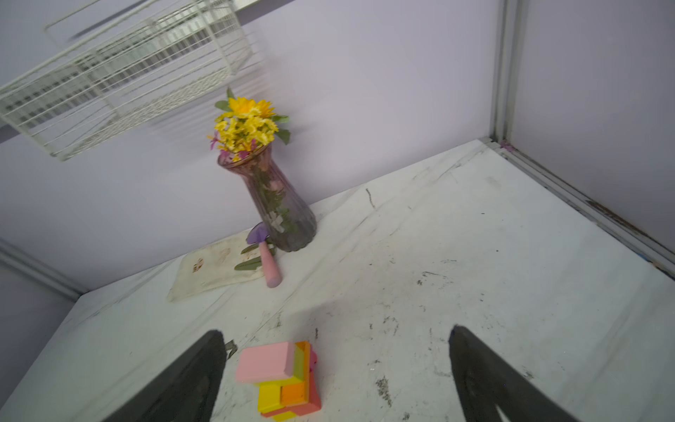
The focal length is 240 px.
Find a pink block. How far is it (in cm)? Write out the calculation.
Position in the image: (265, 362)
Endpoints: (238, 366), (294, 359)
Size in pixels = √((294 - 238)² + (366 - 359)²) = 56 px
True size ≈ 6.4 cm
Depth = focal length · true size / size in pixels = 240 · 6.4 / 56 = 27.4 cm
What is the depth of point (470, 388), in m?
0.081
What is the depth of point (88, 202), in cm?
53.7
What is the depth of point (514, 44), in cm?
44.3
